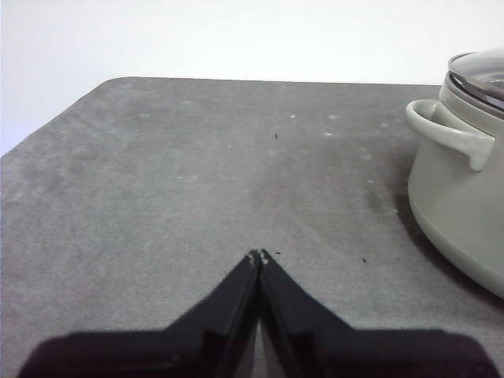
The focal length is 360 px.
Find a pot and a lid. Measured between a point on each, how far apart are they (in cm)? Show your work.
Pot: pixel (455, 181), depth: about 25.9 cm
Lid: pixel (475, 82), depth: about 24.5 cm
Offset across the image: about 6.8 cm
Depth offset = 25.9 - 24.5 = 1.4 cm
Distance = sqrt(offset across the image^2 + depth offset^2) = sqrt(6.8^2 + 1.4^2) = 6.9 cm
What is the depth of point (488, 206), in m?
0.24
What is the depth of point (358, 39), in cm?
69.0
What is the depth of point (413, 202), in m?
0.32
